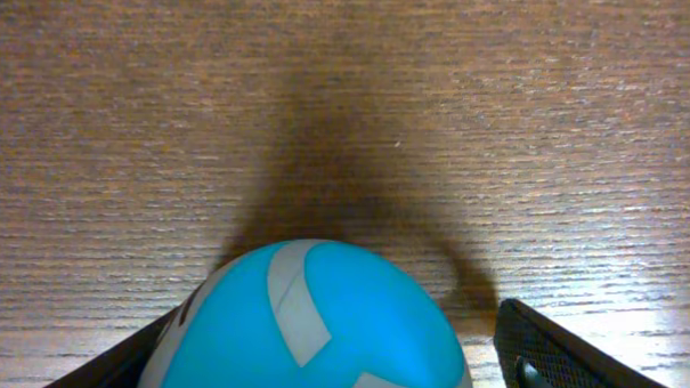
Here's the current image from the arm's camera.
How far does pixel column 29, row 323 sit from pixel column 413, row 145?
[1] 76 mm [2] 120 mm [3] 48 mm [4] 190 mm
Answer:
2
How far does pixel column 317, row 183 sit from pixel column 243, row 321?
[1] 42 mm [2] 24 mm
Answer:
1
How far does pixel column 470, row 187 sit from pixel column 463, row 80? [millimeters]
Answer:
28 mm
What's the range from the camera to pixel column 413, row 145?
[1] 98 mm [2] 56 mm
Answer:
1
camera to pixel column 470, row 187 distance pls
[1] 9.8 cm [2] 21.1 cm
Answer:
1
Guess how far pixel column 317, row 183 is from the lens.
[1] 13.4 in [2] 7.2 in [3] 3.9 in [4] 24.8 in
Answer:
3
